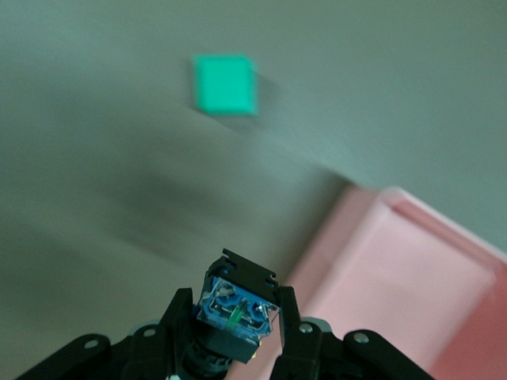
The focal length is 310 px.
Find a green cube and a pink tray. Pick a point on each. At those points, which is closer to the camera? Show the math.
Green cube: at (226, 81), depth ≈ 28.2 cm
Pink tray: at (390, 268), depth ≈ 36.7 cm
Comparison: 28.2 < 36.7
Answer: green cube
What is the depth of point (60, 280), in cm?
35.6
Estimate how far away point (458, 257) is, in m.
0.368
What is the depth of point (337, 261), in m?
0.277
